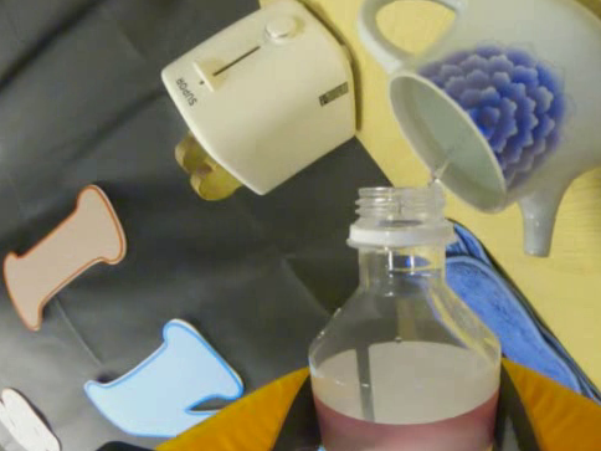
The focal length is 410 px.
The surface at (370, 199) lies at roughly 4.5 inches from the camera.
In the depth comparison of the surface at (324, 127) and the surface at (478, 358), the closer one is the surface at (478, 358).
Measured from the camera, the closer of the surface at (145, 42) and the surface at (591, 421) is the surface at (591, 421).
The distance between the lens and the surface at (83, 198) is 25.1 inches.
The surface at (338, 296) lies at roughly 22.7 inches from the camera.
